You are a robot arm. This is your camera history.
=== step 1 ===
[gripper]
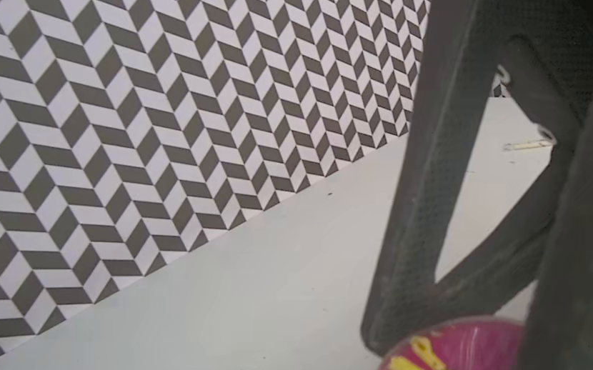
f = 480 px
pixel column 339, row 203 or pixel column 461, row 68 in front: pixel column 461, row 68
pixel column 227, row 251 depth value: 55 cm
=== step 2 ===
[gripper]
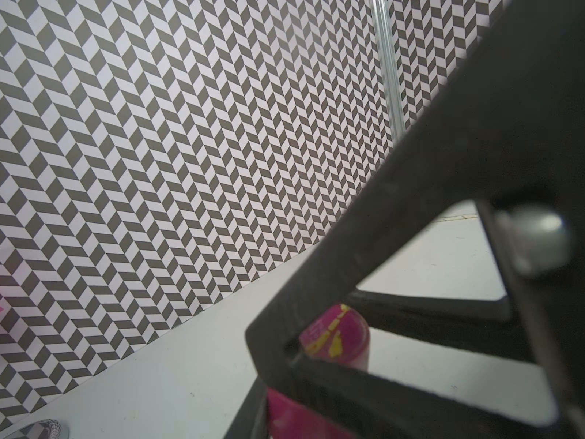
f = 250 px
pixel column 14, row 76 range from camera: 40 cm
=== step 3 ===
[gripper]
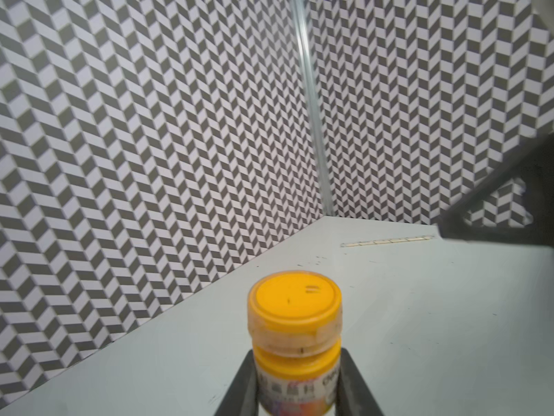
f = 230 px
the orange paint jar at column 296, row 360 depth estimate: 7 cm
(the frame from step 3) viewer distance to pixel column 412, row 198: 65 cm
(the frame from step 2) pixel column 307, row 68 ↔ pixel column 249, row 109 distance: 18 cm
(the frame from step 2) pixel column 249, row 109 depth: 56 cm
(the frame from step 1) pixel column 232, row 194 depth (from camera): 63 cm
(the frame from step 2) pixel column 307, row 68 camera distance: 61 cm
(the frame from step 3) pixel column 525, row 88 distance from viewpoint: 45 cm
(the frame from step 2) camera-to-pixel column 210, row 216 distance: 55 cm
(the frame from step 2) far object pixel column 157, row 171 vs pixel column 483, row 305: pixel column 157, row 171
